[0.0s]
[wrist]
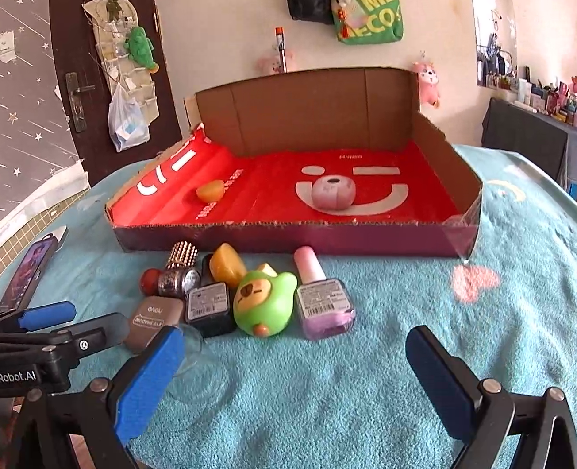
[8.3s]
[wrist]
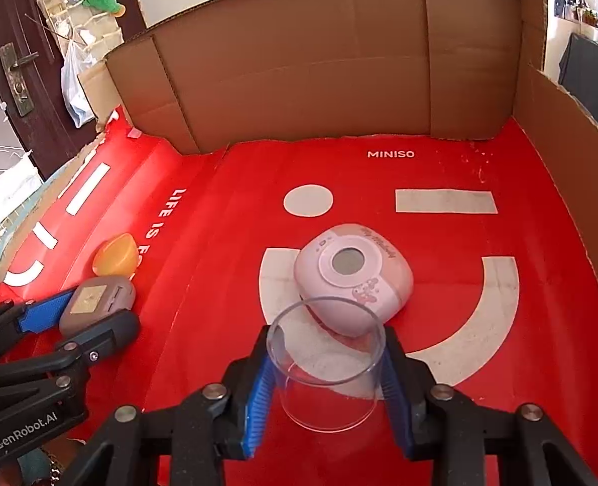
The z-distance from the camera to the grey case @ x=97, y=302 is 15cm.
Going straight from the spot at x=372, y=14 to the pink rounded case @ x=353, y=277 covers 17cm.
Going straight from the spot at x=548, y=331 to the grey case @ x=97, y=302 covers 24cm.
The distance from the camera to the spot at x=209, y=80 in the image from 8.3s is 22cm.
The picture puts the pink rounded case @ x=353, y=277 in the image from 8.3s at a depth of 12cm.
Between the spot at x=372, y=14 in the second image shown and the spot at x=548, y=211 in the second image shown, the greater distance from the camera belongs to the spot at x=372, y=14 in the second image shown.
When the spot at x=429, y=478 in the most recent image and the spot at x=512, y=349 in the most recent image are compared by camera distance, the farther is the spot at x=512, y=349 in the most recent image.
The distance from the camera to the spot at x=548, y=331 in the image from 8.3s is 10cm.
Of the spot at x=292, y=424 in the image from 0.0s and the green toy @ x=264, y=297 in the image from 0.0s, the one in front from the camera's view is the spot at x=292, y=424 in the image from 0.0s.
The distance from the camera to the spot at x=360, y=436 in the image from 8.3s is 10cm.
